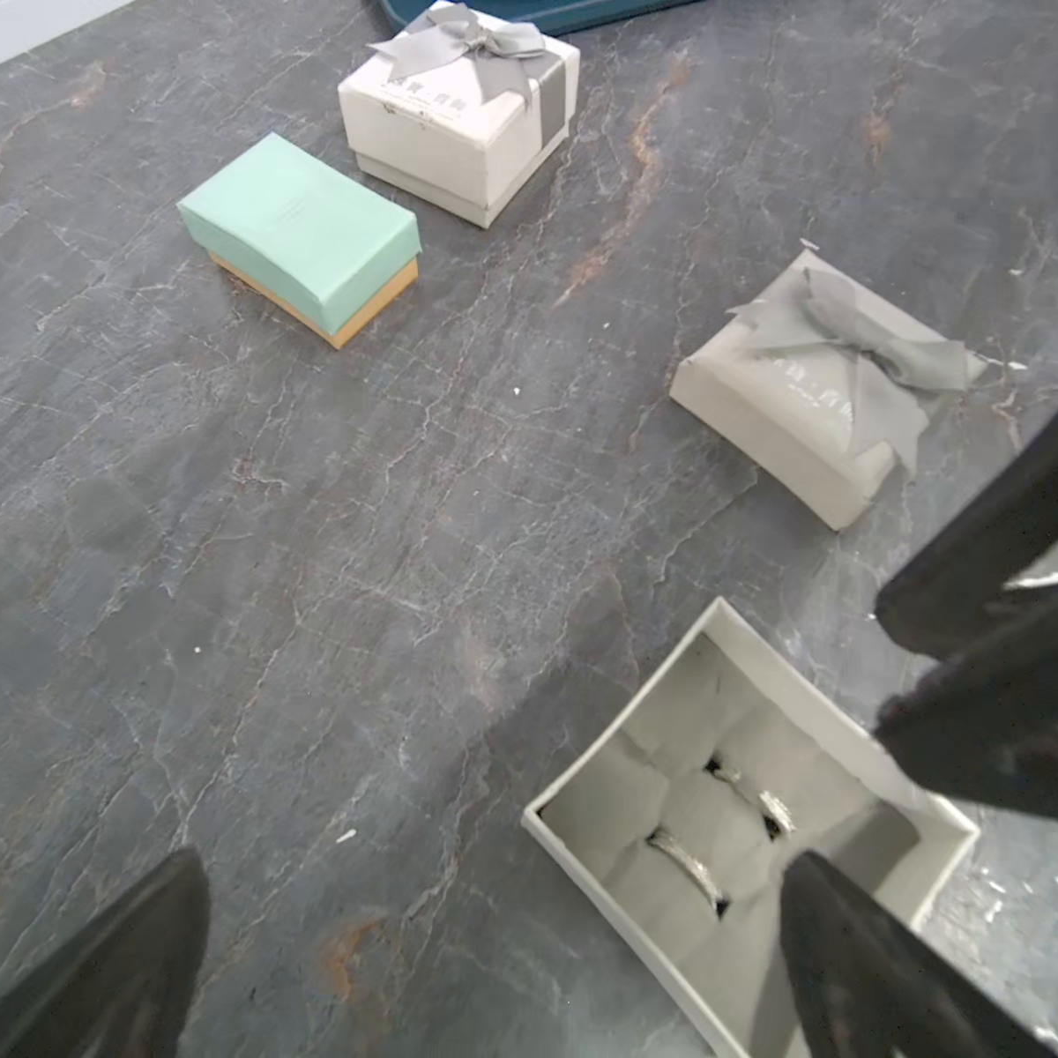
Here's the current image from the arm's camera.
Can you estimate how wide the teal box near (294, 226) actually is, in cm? ~5 cm.
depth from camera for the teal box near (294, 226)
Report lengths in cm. ~22 cm.
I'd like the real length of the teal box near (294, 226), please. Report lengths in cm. ~8 cm.
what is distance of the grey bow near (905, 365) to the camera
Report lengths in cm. ~20 cm.
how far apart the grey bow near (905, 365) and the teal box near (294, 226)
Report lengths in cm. ~22 cm.
